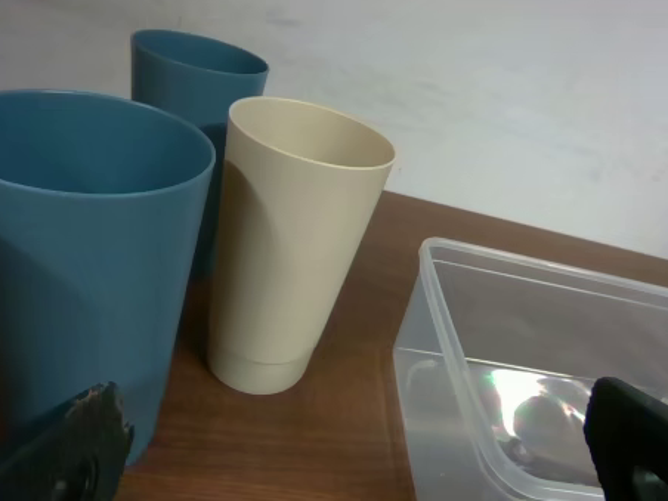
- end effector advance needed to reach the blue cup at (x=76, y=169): 13.2cm
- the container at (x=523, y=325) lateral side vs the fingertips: right
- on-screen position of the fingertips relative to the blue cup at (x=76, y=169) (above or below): below
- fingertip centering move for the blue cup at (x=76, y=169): left 12.7cm, up 0.6cm
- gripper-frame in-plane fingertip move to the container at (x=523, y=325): right 12.6cm, down 15.5cm
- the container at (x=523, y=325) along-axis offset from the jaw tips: 23.5cm
